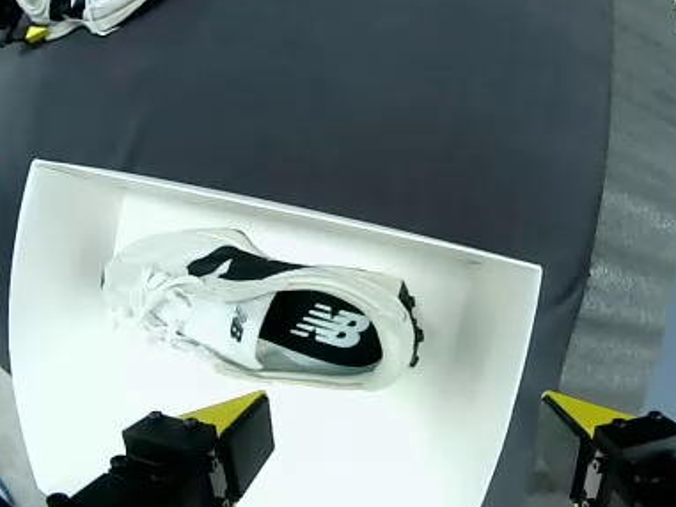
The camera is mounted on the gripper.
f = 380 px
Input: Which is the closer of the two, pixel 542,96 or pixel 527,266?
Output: Pixel 527,266
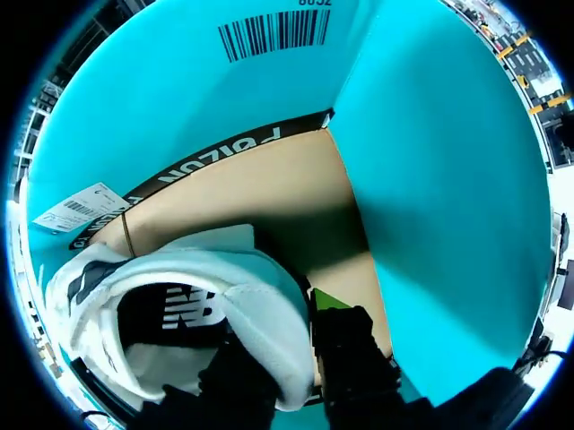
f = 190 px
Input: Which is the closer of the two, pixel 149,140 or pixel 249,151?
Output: Pixel 149,140
